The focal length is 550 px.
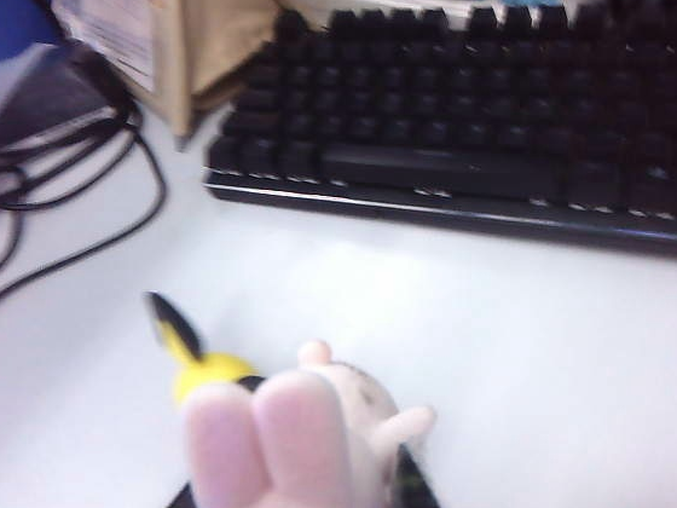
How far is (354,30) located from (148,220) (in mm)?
166

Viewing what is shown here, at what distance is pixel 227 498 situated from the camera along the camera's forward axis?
0.243ft

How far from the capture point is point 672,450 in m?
0.195

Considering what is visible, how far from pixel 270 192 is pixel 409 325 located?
10.6 cm

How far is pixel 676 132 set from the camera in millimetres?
230

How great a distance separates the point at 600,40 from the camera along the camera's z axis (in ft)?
0.886

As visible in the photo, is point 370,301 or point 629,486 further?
point 370,301

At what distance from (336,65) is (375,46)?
0.025 m

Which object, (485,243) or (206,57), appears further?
(206,57)

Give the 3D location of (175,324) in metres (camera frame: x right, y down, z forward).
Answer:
(-0.056, 0.024, 0.194)

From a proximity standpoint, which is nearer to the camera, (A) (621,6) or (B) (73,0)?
(A) (621,6)

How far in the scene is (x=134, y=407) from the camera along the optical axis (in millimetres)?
252

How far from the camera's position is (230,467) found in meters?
0.073

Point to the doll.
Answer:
(296, 446)

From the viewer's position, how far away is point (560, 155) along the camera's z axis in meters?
0.239

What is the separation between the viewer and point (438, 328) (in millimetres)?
243

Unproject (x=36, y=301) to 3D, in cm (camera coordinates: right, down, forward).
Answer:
(-16.1, 2.5, 30.3)

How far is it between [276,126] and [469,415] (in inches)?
6.99
